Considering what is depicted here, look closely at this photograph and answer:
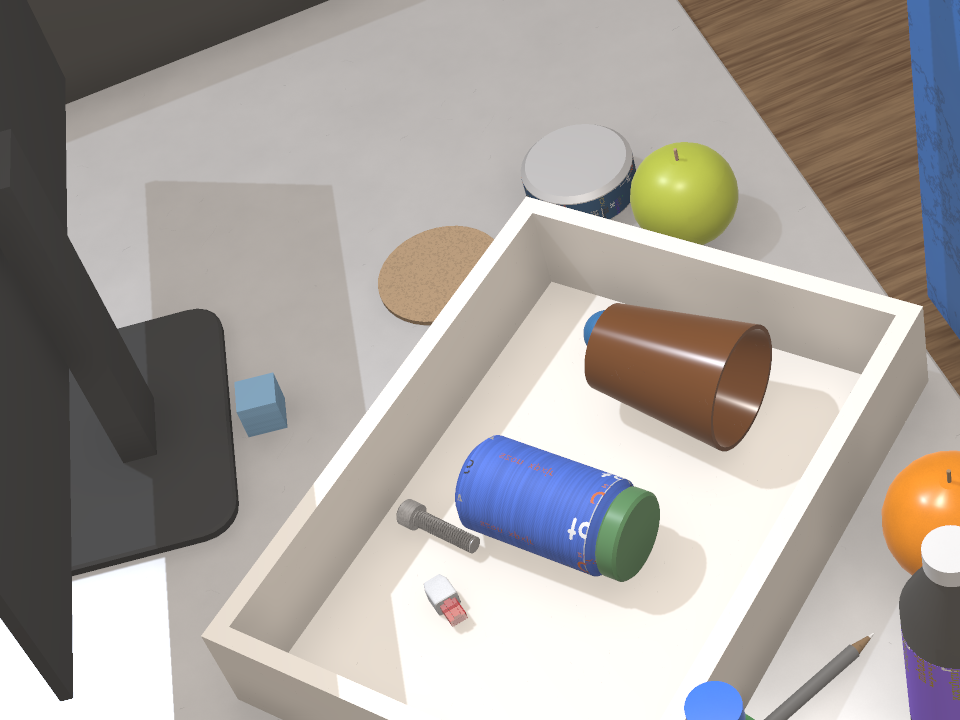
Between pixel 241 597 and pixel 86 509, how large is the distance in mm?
212

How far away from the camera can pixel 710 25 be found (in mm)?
2699

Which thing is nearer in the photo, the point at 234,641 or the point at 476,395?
the point at 234,641

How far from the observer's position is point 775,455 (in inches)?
51.21

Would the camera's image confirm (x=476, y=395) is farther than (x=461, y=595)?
Yes

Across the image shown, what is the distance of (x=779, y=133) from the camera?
253.4cm

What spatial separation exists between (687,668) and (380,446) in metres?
0.253

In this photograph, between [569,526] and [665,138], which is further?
[665,138]

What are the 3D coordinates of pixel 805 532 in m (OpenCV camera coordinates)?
(0.196, 0.104, 1.191)

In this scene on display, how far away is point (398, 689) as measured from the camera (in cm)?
124.6

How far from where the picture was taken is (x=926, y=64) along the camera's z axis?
78.65 inches

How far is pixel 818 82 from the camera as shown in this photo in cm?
258.0

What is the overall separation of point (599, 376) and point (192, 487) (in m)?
0.300

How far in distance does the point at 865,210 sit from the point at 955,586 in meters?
1.440

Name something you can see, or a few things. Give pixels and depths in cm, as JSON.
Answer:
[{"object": "jar", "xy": [557, 508], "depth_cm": 123.4}, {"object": "monitor", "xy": [140, 401], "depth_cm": 140.3}]

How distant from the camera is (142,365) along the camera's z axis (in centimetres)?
147.2

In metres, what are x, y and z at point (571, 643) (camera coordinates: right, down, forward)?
(0.057, 0.178, 1.240)

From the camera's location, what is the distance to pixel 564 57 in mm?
1612
